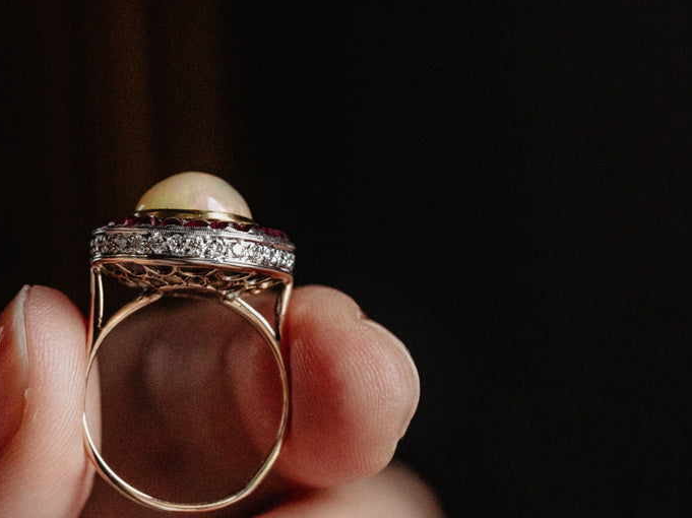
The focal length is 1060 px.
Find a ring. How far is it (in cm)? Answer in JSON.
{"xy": [193, 266], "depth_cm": 9.0}
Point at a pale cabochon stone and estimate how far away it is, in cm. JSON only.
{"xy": [195, 195], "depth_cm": 9.2}
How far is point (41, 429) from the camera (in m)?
0.085
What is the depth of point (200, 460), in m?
0.106
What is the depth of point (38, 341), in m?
0.085
